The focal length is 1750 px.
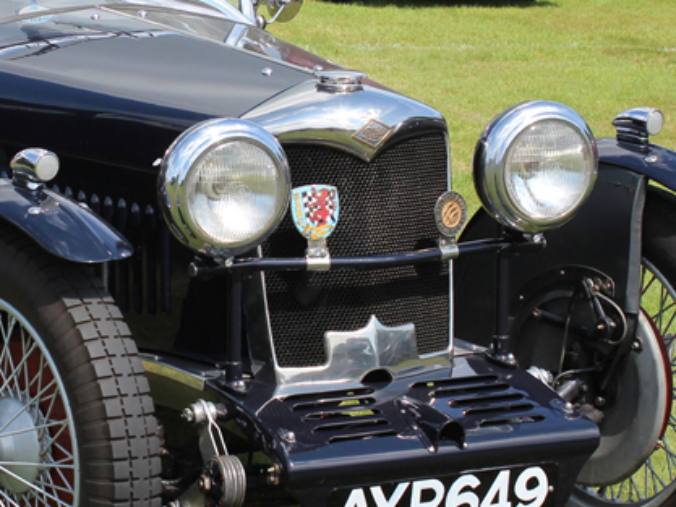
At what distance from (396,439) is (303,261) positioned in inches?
16.5

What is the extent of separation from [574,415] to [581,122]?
25.6 inches

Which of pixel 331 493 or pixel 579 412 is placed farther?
pixel 579 412

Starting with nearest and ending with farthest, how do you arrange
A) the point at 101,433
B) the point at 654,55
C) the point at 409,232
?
the point at 101,433
the point at 409,232
the point at 654,55

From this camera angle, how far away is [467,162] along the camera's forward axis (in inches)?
307

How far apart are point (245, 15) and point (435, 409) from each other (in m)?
1.93

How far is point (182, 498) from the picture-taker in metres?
3.53

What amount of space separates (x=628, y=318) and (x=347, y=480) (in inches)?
38.0

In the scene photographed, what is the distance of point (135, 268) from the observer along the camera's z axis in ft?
12.9

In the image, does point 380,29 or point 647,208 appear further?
point 380,29

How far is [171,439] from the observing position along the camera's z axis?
415cm

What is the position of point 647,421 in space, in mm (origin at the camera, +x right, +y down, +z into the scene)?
(698, 381, 4119)

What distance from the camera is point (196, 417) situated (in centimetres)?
356

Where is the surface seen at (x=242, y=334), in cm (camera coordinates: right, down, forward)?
(-20, 17, 368)

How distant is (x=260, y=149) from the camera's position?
345 cm

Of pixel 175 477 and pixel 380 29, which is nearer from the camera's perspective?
pixel 175 477

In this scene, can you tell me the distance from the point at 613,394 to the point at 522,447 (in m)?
0.61

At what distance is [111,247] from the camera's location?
3.35m

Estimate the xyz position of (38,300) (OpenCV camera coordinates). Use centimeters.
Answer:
(-59, 9, 339)

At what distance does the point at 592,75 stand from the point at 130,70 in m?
6.74

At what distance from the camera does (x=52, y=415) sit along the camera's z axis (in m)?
3.54

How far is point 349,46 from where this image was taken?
1119 cm

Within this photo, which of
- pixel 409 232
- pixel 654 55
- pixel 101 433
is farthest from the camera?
pixel 654 55
